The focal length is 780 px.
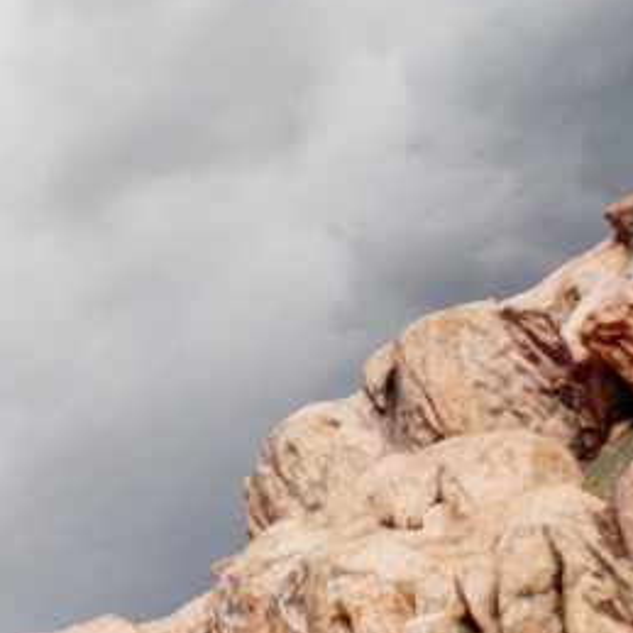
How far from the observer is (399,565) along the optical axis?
77.4 metres

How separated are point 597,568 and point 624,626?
95.2 inches

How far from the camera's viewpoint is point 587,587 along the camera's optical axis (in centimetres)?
3015

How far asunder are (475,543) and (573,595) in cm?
5366

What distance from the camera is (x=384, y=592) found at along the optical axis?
75813mm

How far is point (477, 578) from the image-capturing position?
35.3 meters

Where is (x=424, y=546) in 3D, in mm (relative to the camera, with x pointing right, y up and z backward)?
(9120, -20312, -81702)

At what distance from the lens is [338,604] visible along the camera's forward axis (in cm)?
7698

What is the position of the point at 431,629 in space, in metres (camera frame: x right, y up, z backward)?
(4.26, -12.29, -36.61)

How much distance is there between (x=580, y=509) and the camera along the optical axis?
35.4 meters

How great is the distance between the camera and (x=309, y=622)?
79.1 meters

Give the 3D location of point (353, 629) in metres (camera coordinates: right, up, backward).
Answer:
(2.19, -25.89, -75.86)

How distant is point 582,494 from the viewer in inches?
3093

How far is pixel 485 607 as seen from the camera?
3437cm
